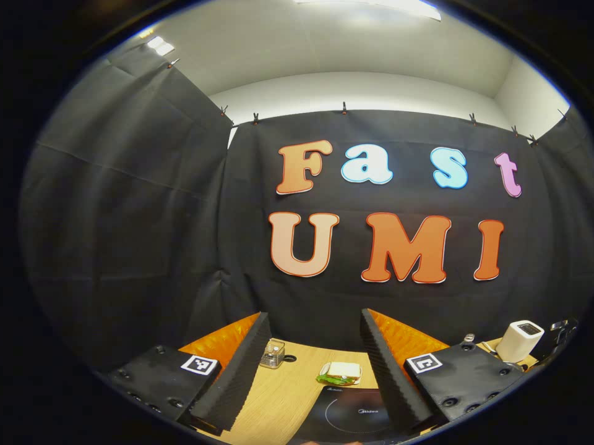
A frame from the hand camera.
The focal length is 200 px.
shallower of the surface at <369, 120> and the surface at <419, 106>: The surface at <369, 120>
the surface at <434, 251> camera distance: 61.3 cm
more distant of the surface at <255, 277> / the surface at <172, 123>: The surface at <255, 277>
